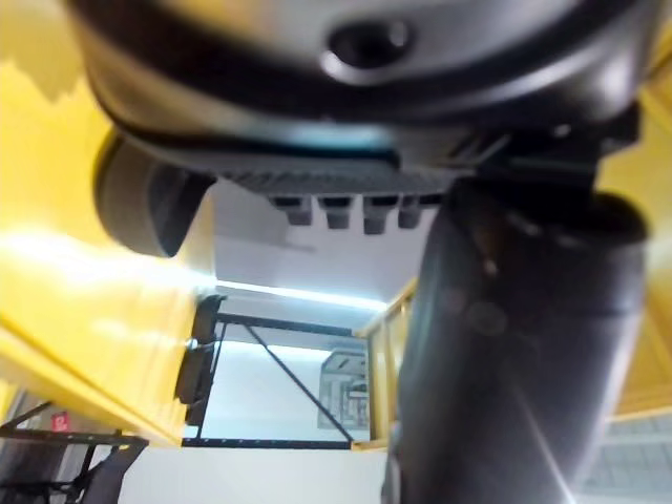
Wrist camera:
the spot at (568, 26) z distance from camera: 4 cm
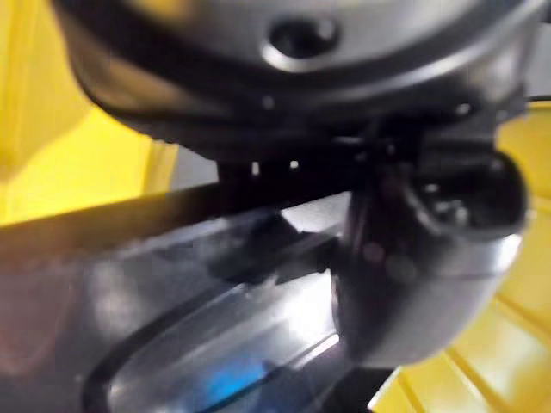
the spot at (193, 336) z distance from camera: 8 cm
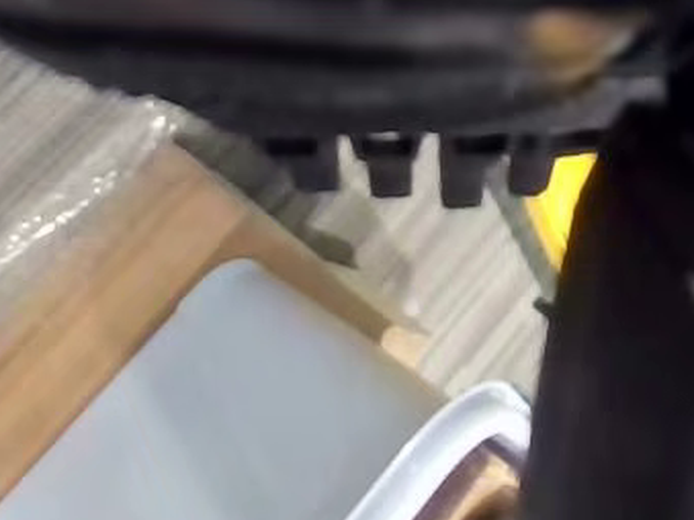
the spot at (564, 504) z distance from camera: 6 cm
